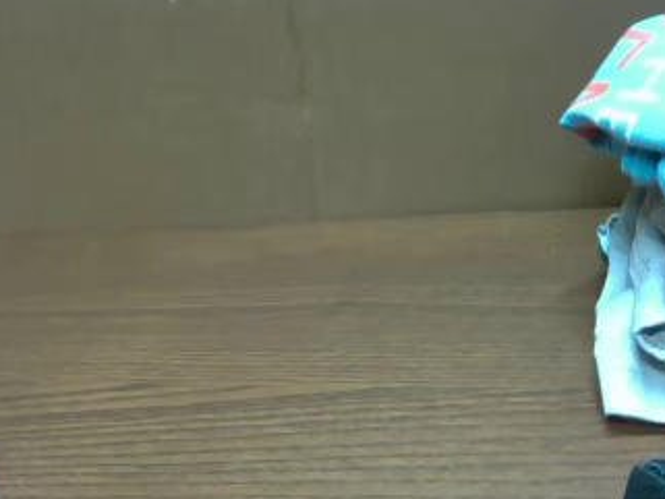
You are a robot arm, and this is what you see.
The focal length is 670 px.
[request] What's the camera's distance to point (5, 479) (centimetres)?
[reply] about 36.9 cm
[request] What's the camera's distance to point (216, 330) (centimetres)?
[reply] about 48.8 cm
[request] What's the camera's distance to point (510, 185) (centimetres)?
[reply] about 60.9 cm
[request] What's the camera's distance to point (21, 286) (centimetres)?
[reply] about 58.9 cm
[request] What's the camera's distance to point (634, 214) (centimetres)?
[reply] about 45.4 cm
[request] What's the camera's distance to point (23, 479) (centimetres)?
[reply] about 36.7 cm
[request] Using depth, how far is point (634, 214) from point (23, 479) (centimetres)?
[reply] about 41.2 cm
